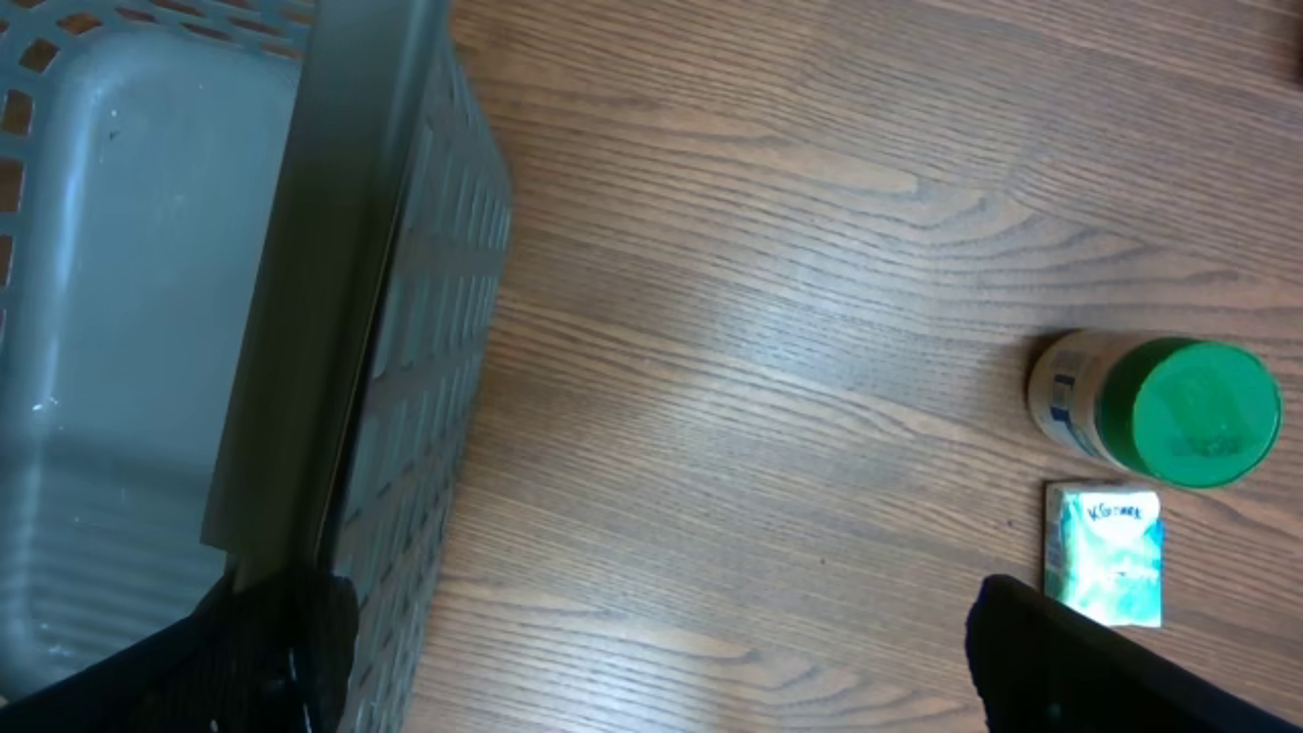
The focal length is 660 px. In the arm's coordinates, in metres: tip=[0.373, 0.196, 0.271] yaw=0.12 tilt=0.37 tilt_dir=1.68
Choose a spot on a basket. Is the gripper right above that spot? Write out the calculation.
Basket: pixel (121, 306)
Where the gripper would land: (649, 384)
Offset right in the picture ≈ -0.288 m
Offset up in the picture ≈ 0.042 m
Picture right, in the arm's axes = (cos(yaw), sin(yaw)) = (cos(0.12), sin(0.12)) = (0.993, 0.120)
Picture up, in the arm's axes = (-sin(yaw), cos(yaw)) = (-0.120, 0.993)
Move = offset right × picture right + offset up × picture up = -0.288 × (0.993, 0.120) + 0.042 × (-0.120, 0.993) = (-0.291, 0.007) m
Target = tip + move = (0.373, 0.196) + (-0.291, 0.007) = (0.082, 0.203) m
Length of the move = √((-0.291)² + 0.007²) = 0.291 m
Lined up (within 0.02 m)? 0.291 ≥ 0.02, so no
